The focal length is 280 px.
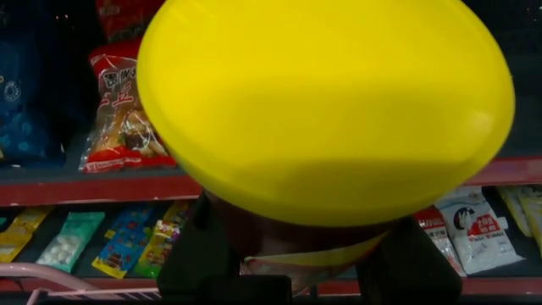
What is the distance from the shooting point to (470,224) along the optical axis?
0.673 metres

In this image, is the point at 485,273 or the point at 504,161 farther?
the point at 485,273

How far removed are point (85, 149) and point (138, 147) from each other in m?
0.115

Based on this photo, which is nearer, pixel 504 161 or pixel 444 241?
pixel 504 161

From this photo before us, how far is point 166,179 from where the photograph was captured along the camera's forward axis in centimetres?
40.7

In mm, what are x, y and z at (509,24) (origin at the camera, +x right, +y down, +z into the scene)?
(440, -247, 506)

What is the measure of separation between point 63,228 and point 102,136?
1.964ft

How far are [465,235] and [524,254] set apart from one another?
0.439 ft

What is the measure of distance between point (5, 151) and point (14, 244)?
1.815 feet

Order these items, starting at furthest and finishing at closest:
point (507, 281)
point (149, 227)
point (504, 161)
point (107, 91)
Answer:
point (149, 227) > point (507, 281) > point (107, 91) > point (504, 161)

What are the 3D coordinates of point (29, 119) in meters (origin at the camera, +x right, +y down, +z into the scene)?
(-0.430, -0.068, 0.479)

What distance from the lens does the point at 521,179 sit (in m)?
0.345

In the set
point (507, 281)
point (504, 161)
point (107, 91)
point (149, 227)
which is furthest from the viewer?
point (149, 227)

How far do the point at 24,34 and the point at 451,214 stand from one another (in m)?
1.002

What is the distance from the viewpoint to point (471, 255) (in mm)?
643

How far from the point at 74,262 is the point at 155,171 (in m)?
0.578

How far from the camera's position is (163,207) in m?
0.852

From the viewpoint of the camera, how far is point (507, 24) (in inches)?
19.99

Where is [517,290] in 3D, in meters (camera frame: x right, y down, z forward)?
(0.565, 0.306, 0.629)

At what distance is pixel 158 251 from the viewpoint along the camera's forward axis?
0.744m

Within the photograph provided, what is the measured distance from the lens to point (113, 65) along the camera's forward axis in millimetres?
479

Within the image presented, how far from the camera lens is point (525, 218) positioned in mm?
693

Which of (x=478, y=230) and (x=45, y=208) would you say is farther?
(x=45, y=208)
